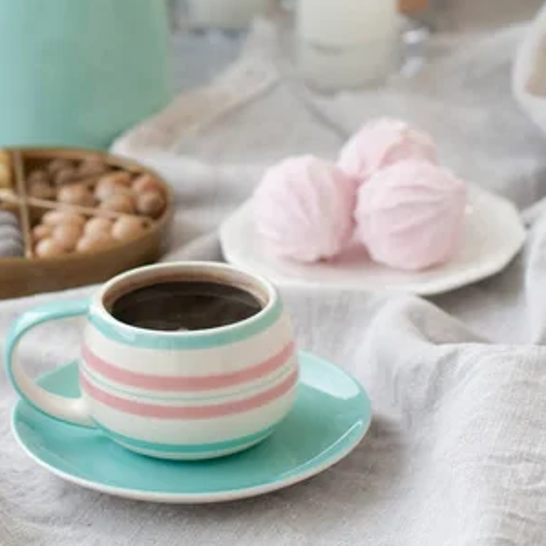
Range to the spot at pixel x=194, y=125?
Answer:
157 cm
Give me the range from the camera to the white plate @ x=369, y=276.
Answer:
135 cm
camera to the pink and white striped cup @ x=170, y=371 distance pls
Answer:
114 cm
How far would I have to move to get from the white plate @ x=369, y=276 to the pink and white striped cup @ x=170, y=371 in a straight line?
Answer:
23 cm
